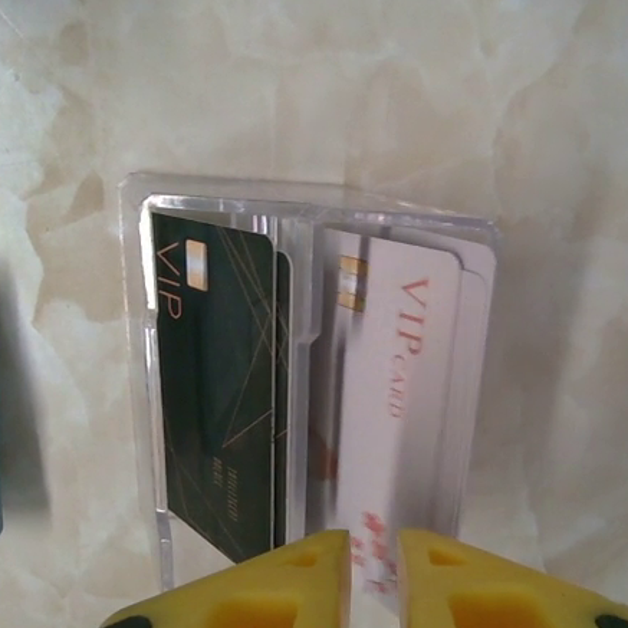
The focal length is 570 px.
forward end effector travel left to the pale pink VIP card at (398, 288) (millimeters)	32
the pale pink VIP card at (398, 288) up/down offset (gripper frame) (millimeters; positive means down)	-36
